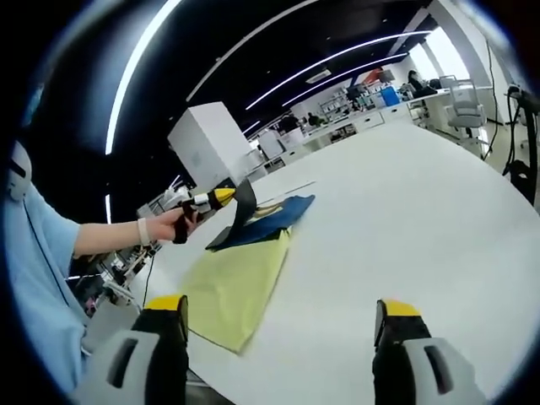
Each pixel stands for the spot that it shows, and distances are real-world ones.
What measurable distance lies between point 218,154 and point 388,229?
298.9cm

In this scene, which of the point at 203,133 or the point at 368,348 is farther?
the point at 203,133

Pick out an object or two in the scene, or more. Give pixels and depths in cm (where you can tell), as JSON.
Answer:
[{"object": "white table", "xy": [405, 220], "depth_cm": 19.9}, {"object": "yellow template", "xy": [237, 282], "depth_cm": 30.3}, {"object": "garment", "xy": [275, 218], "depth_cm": 45.2}, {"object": "light-blue sleeve", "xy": [61, 238]}]

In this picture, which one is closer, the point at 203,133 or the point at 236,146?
the point at 203,133

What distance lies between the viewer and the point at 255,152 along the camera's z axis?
2.705 metres

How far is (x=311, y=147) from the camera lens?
100.81 inches

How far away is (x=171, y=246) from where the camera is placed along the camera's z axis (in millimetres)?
1134

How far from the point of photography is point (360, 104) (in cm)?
430.1

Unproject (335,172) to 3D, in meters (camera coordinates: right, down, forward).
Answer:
(0.174, -0.139, 0.523)

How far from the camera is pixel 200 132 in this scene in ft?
8.596

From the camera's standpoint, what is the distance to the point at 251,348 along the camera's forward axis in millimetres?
163

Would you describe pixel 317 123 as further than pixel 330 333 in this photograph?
Yes

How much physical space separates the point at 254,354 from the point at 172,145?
392.4cm

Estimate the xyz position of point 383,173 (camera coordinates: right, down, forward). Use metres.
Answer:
(0.234, -0.099, 0.342)

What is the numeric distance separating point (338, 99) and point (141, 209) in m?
7.773

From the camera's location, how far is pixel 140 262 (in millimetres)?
3844

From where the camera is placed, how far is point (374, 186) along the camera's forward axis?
32.1 centimetres

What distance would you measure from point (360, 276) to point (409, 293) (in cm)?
6.3
